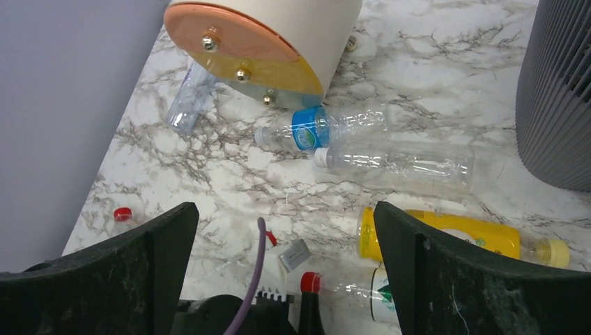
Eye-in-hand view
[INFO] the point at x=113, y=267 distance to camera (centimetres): 8
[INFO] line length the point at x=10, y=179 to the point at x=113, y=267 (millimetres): 790
